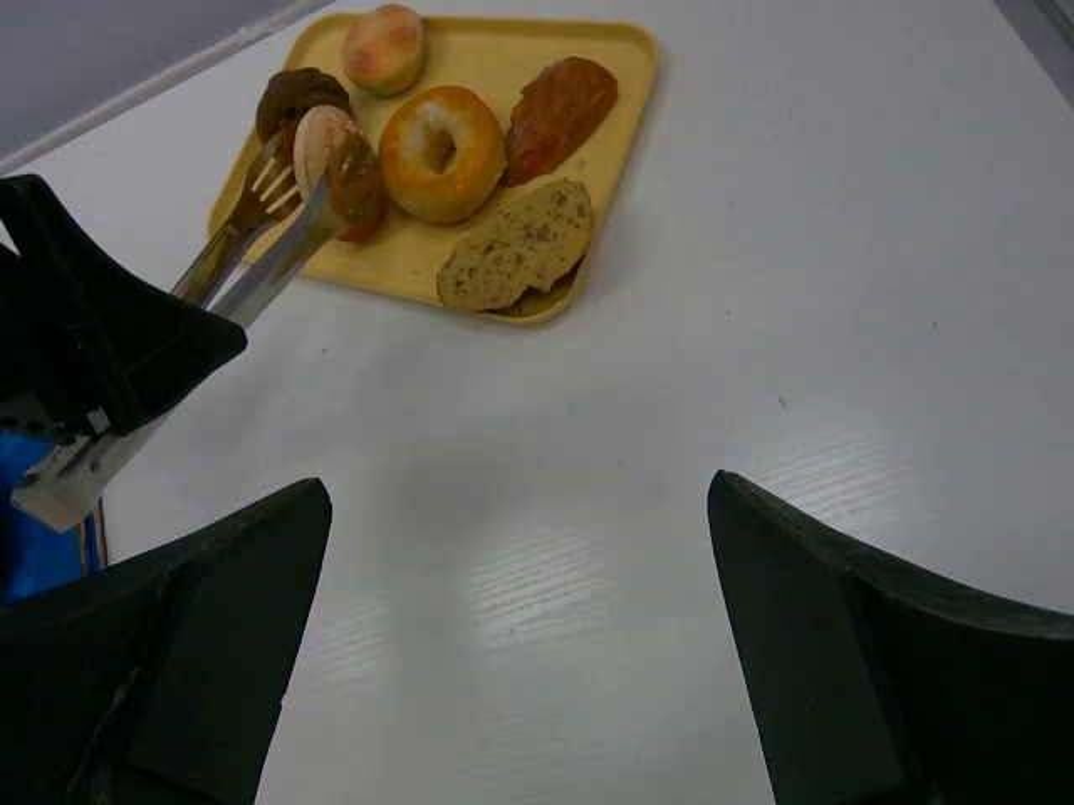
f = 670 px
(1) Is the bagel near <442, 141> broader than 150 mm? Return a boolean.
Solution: false
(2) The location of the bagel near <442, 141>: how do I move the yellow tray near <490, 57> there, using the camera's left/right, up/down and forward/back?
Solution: left: 28 mm, down: 80 mm and back: 47 mm
